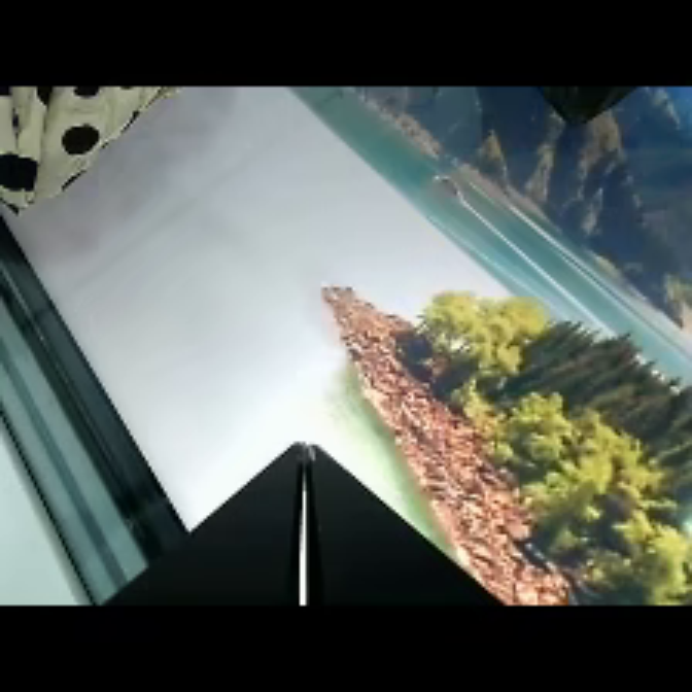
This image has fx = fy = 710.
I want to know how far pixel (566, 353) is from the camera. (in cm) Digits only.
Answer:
41.0
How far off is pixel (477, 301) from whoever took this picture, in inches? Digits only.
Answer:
17.3
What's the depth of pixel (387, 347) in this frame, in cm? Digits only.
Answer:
43.9
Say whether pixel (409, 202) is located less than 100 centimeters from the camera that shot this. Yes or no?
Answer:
Yes
